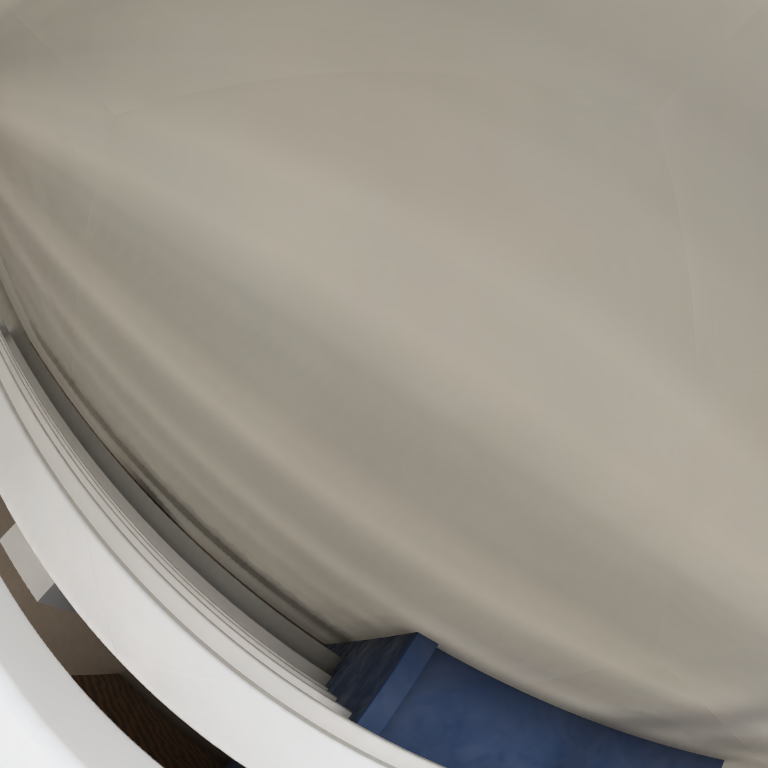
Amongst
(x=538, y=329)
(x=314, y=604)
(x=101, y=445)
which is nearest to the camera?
(x=538, y=329)

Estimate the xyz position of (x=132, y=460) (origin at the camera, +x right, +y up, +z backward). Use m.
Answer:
(-0.635, -0.193, -0.853)

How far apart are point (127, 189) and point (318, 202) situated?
0.394 ft

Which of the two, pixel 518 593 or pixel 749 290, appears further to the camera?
pixel 518 593

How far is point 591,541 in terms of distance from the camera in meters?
0.117

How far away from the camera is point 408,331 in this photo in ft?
0.352

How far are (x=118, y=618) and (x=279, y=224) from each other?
0.505ft

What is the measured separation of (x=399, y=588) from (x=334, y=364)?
19.4 centimetres

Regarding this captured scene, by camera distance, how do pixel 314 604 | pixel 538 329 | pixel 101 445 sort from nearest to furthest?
1. pixel 538 329
2. pixel 314 604
3. pixel 101 445

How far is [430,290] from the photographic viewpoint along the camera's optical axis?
0.095 metres

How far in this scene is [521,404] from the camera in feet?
0.331

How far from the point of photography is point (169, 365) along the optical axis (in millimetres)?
236

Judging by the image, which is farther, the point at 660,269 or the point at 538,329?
the point at 538,329

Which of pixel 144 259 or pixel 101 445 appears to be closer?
pixel 144 259

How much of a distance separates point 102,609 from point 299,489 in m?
0.137

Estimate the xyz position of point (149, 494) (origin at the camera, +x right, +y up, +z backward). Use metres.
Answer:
(-0.872, -0.411, -1.263)

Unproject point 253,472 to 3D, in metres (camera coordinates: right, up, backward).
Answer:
(-0.091, -0.062, -0.264)

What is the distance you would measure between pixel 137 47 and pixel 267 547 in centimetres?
46.4

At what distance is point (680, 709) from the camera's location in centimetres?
17.0

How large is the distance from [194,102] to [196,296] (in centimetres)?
8.7

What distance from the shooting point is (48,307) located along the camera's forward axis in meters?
0.469

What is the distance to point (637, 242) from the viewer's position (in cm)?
6.1

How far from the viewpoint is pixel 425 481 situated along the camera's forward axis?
14.9cm
